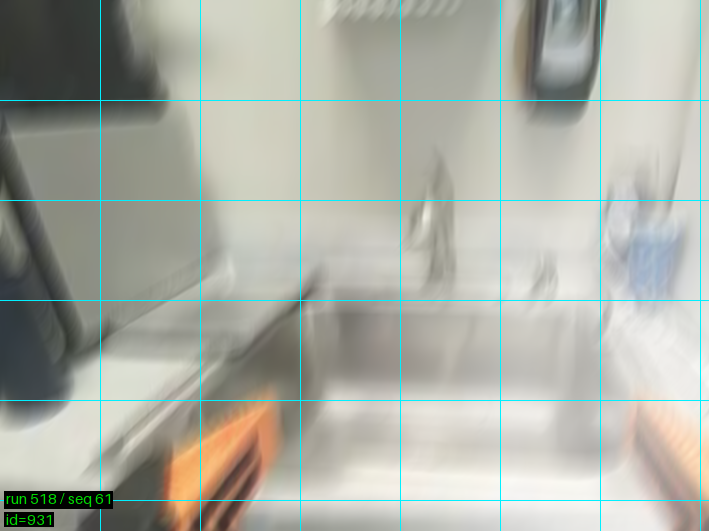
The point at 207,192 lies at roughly 1.044 m from the camera.
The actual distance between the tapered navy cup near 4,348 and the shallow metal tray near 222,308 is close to 0.325 m.
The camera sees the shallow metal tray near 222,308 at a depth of 0.863 m.
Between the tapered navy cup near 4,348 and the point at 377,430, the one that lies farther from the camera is the point at 377,430.
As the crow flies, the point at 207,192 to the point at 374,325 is 0.468 m.
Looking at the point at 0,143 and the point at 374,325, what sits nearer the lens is the point at 0,143.
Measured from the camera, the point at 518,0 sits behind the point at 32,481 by 0.257 m.
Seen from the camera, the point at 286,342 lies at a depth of 0.801 m.
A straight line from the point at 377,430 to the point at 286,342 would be 0.227 m long.
